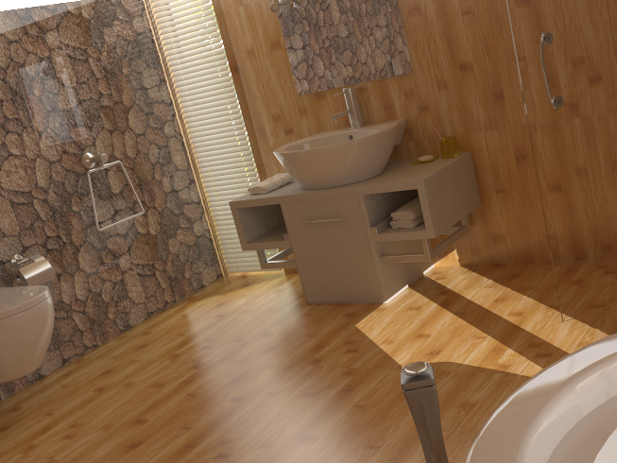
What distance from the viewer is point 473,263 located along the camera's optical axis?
4161mm

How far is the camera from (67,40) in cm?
437

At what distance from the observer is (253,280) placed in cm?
493

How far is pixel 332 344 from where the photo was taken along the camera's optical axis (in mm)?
3581

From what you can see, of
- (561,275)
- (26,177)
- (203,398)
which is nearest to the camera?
(561,275)

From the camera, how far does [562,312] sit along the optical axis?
10.2 feet

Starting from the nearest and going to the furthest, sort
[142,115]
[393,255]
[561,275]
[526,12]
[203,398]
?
1. [526,12]
2. [561,275]
3. [203,398]
4. [393,255]
5. [142,115]

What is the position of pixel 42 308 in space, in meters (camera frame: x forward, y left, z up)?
(3.55, 1.11, -0.32)

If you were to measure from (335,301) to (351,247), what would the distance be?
1.07ft

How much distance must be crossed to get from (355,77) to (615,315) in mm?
1791

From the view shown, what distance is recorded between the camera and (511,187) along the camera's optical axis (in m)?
3.92

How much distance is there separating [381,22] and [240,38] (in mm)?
874

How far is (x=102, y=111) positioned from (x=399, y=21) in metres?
1.65

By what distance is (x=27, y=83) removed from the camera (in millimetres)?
4165

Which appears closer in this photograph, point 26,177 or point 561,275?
point 561,275

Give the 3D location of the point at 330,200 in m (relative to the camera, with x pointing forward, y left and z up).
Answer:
(3.92, -0.10, 0.14)

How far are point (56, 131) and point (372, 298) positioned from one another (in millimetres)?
1788

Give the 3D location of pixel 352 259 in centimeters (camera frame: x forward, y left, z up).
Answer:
(396, -21, -13)

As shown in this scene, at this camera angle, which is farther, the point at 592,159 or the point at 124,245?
the point at 124,245

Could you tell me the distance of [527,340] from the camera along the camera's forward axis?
122 inches

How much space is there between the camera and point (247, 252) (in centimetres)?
502

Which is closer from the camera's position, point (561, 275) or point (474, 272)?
point (561, 275)

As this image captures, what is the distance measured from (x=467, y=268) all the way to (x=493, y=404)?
1513 millimetres
